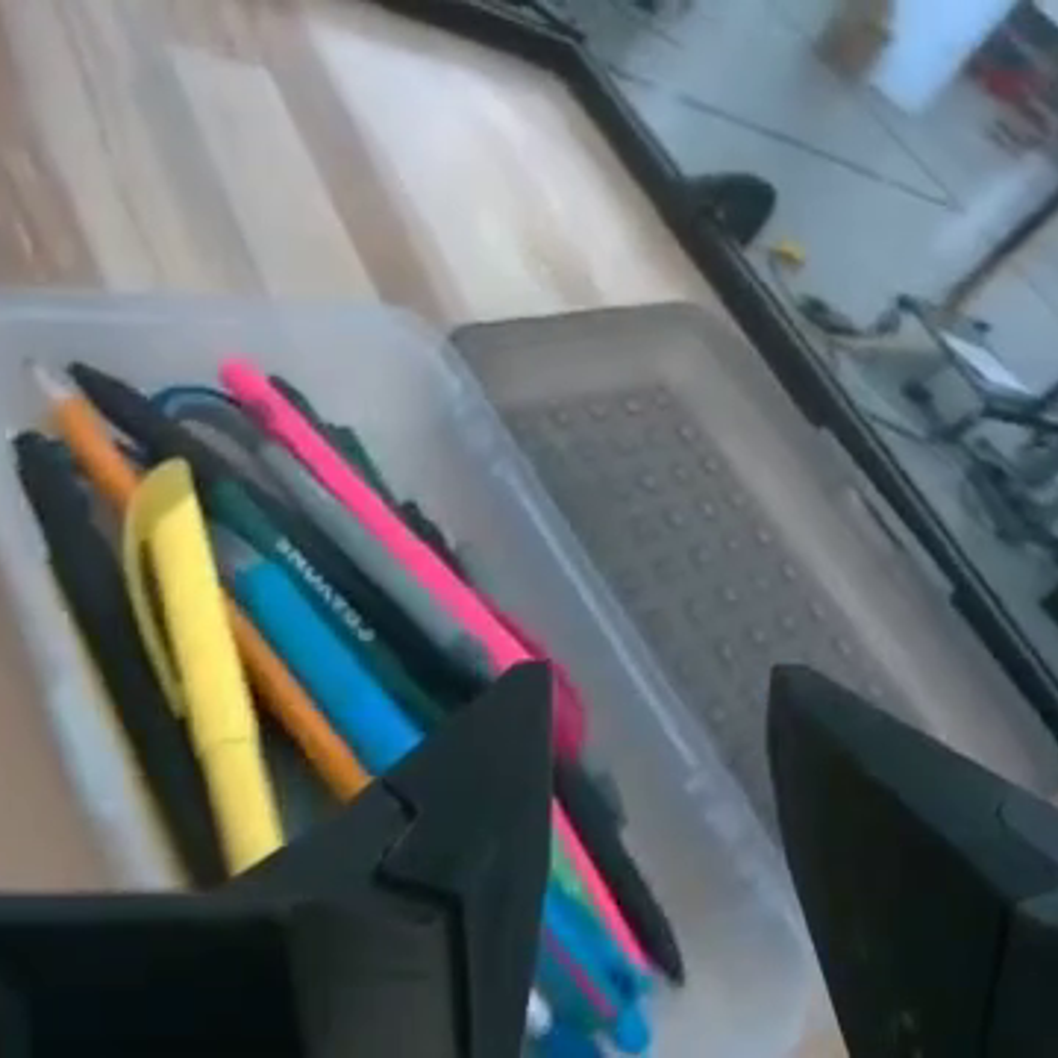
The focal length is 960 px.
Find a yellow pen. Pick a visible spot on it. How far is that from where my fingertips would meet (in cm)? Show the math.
Where the fingertips would meet: at (668, 698), depth ~ 10.9 cm
Yellow pen: at (189, 621), depth ~ 18.8 cm
Ahead = object depth - fingertip depth = 18.8 - 10.9 = 7.9 cm
Right of the fingertips ~ -8.7 cm
Down from the fingertips ~ -0.2 cm
Distance = sqrt(ahead**2 + right**2 + down**2) = sqrt(7.9**2 + (-8.7)**2 + (-0.2)**2) = 11.8 cm
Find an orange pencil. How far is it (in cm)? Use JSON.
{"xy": [110, 471], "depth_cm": 20.5}
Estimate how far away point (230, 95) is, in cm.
37.8
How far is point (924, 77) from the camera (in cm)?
377.3
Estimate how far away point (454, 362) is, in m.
0.29
